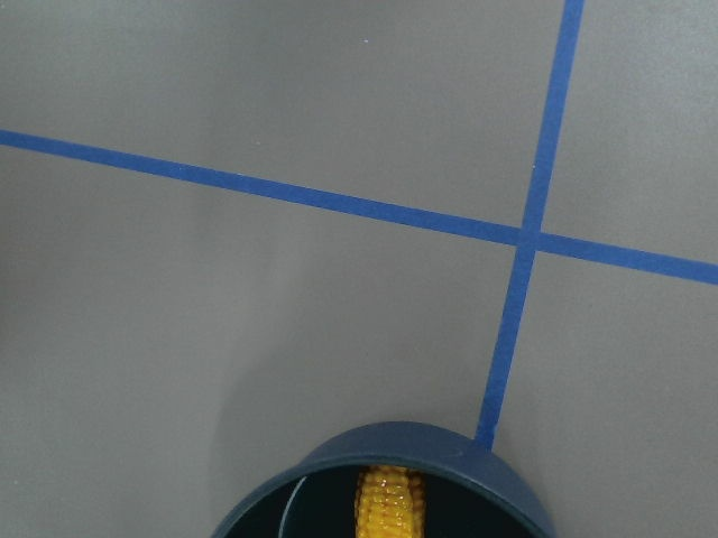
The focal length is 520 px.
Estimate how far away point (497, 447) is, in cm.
27.6
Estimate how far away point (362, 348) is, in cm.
29.3
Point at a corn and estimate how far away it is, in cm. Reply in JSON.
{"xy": [389, 503], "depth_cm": 25.9}
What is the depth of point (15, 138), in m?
0.348
